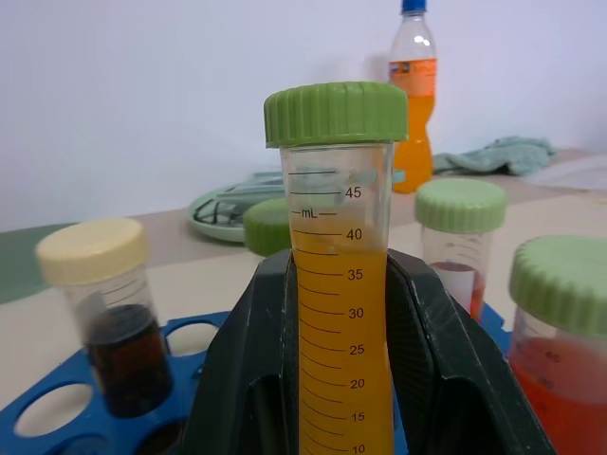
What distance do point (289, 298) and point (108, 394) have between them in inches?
4.56

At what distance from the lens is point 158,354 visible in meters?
0.156

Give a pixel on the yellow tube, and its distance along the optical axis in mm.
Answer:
[341, 332], 91 mm

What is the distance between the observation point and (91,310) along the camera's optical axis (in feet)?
0.438

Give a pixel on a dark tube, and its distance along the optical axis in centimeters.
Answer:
(105, 323), 13.8 centimeters

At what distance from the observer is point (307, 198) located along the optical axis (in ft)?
0.284

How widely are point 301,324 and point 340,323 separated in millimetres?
12

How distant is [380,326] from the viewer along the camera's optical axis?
0.305ft

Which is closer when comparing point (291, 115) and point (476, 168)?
point (291, 115)

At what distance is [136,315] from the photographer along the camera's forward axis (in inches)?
5.63

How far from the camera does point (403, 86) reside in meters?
0.480

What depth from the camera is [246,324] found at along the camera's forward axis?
6.8 centimetres

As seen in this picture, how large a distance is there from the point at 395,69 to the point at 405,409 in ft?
1.577

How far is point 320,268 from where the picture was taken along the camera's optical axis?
0.292ft

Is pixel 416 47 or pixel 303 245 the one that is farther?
pixel 416 47

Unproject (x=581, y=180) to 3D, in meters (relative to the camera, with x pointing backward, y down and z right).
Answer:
(-0.510, -0.066, 0.381)

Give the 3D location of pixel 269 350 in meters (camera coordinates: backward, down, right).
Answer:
(-0.062, 0.020, -0.006)

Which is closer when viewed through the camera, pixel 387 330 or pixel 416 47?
pixel 387 330

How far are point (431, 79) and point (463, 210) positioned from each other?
0.401m
